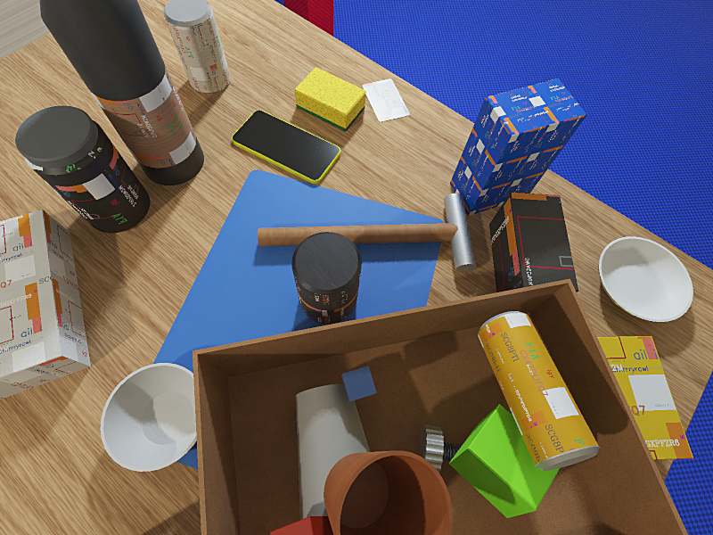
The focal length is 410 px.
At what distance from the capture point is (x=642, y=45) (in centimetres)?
196.8

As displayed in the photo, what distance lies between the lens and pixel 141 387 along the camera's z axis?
1.500 feet

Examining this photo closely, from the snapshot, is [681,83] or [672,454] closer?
[672,454]

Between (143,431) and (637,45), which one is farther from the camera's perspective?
(637,45)

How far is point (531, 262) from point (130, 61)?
484 millimetres

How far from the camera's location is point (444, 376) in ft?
1.620

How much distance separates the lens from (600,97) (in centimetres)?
180.8

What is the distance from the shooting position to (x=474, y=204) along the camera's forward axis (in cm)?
56.8

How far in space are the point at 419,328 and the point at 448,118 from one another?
38.5 centimetres

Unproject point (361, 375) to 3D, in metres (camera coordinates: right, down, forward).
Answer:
(0.005, 0.105, 0.401)

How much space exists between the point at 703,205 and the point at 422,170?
1.569 meters

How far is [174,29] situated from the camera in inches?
22.55

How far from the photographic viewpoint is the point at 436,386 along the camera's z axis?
1.603 ft

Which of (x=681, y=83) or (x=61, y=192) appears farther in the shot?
(x=681, y=83)

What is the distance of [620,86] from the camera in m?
1.843

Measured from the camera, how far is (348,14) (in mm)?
1967

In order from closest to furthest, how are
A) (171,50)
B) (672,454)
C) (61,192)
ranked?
(672,454) → (61,192) → (171,50)

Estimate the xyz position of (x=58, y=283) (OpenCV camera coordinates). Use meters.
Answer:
(-0.345, 0.019, 0.477)

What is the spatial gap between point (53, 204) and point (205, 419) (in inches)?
16.45

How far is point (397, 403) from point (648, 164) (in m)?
1.732

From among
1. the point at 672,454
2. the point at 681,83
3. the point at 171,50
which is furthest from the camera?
the point at 681,83

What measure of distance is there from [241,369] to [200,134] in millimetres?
381

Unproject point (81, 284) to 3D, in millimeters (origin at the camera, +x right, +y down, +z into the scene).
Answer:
(-351, 22, 525)
